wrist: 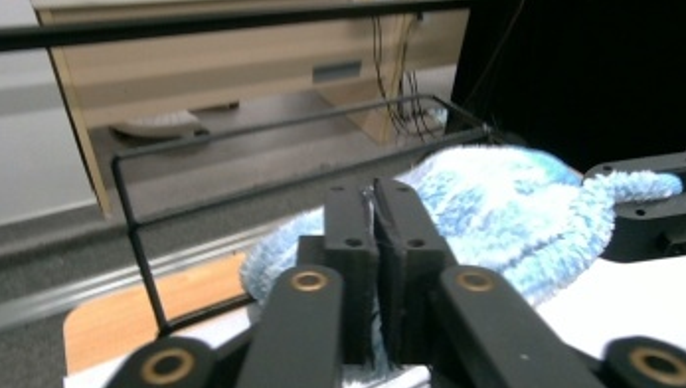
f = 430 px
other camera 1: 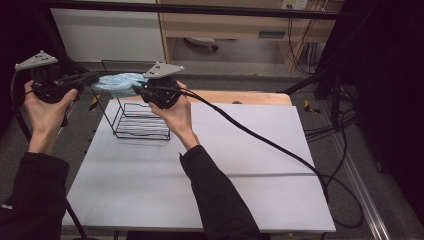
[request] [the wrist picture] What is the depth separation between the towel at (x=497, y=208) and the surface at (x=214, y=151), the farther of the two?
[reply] 1.61 meters
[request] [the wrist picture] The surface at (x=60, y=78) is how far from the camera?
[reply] 1.10 meters
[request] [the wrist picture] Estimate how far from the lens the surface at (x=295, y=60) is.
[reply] 1.50 meters
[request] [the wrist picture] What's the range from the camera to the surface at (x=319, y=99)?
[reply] 2.24 meters
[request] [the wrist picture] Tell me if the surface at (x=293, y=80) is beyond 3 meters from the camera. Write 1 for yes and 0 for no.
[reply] 0
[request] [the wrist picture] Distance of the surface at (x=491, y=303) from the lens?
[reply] 0.06 meters
